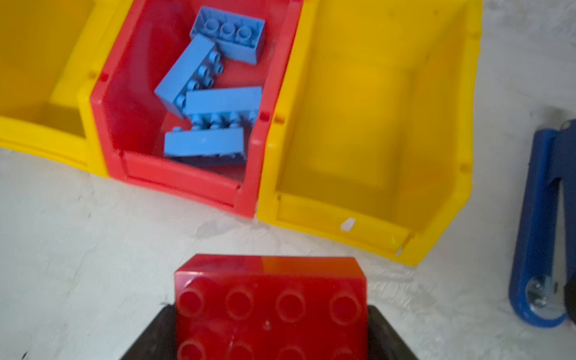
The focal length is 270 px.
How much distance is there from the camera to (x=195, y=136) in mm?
210

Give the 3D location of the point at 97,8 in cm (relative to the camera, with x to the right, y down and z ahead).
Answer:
(-20.4, -17.2, 27.2)

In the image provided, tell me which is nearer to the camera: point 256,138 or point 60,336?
point 256,138

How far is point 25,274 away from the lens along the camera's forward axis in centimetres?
21.6

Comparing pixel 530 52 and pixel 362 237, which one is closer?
pixel 362 237

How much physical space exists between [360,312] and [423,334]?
0.562 ft

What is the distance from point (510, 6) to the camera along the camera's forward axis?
29.0 centimetres

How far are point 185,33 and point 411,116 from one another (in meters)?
0.216

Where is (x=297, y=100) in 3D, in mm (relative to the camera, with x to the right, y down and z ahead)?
(6, -52, 190)

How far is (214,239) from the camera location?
0.749ft

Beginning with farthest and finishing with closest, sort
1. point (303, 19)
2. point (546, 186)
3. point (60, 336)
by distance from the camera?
point (546, 186), point (60, 336), point (303, 19)

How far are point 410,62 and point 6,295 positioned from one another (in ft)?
1.306

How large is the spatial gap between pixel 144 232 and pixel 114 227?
2.9 cm

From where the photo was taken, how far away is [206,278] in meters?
0.087

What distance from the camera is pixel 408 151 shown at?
0.235m

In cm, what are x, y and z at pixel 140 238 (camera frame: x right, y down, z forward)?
(-12.8, 4.7, 22.6)

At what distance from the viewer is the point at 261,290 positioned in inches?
3.42

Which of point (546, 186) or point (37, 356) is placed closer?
point (37, 356)

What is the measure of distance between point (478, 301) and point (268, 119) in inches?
8.32

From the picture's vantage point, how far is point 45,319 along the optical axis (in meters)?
0.209

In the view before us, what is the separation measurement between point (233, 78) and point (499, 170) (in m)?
0.251

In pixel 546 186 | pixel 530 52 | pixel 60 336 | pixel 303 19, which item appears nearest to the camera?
pixel 303 19

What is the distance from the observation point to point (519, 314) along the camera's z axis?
8.75 inches
